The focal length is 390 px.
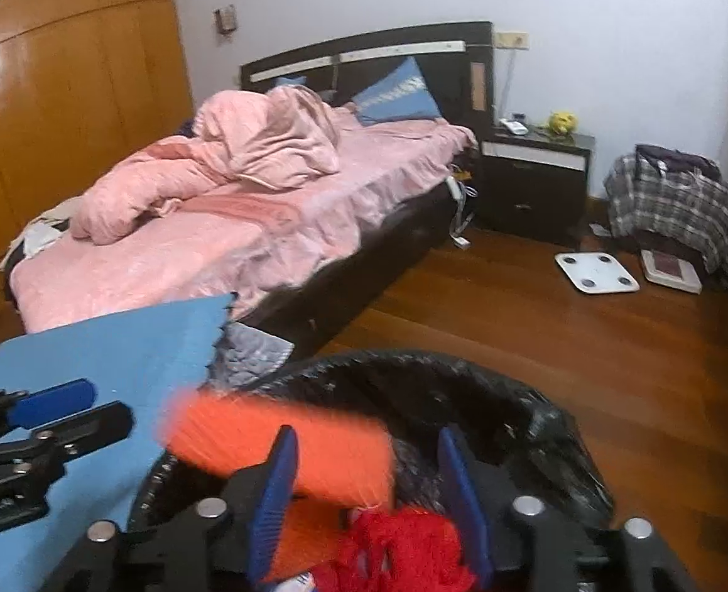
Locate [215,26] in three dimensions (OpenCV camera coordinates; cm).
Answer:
(-124.9, -233.6, 253.0)

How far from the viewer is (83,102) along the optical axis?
2.285m

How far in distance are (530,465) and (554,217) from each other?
1549mm

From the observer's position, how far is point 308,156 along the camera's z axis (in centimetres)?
113.4

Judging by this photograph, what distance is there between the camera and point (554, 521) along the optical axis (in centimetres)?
6.7

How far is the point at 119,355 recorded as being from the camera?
1.452 feet

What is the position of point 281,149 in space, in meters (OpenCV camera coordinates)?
(-0.247, -0.445, 1.094)

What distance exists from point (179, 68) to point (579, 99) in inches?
131.91

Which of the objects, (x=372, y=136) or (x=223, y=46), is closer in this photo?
(x=372, y=136)

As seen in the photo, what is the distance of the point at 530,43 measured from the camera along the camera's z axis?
1.475m

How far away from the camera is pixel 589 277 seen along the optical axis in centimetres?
133.0

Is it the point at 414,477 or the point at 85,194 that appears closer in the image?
the point at 414,477

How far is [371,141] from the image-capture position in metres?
1.576

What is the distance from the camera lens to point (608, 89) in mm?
1357

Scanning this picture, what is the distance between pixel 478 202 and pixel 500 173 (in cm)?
18.5

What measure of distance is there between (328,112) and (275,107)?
29.1 cm

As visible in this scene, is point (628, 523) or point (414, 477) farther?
point (414, 477)
